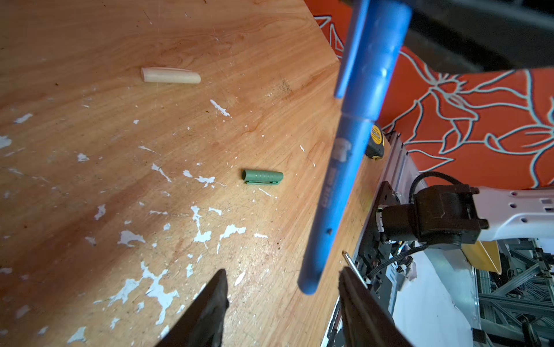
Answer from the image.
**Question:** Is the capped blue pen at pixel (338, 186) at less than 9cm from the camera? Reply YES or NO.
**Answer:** YES

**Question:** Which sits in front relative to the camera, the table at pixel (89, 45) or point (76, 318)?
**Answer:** point (76, 318)

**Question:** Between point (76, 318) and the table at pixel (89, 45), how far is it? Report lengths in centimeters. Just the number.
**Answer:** 21.6

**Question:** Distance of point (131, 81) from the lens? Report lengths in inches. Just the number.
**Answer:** 7.8

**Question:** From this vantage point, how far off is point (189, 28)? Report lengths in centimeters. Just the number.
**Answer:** 25.5

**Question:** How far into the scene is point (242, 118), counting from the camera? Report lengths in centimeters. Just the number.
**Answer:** 26.7

